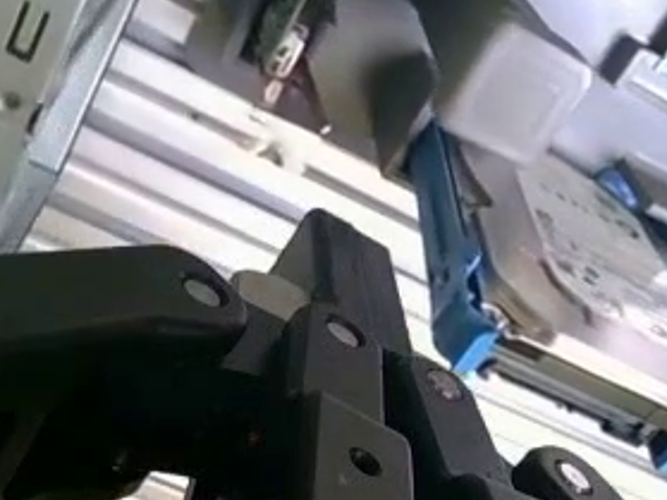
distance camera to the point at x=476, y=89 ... 21.8 cm
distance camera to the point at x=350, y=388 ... 10.8 cm
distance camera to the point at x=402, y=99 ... 34.6 cm
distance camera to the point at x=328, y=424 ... 9.4 cm
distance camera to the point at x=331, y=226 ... 15.7 cm
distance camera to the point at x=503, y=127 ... 22.3 cm
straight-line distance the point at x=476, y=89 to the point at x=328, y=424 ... 13.9 cm
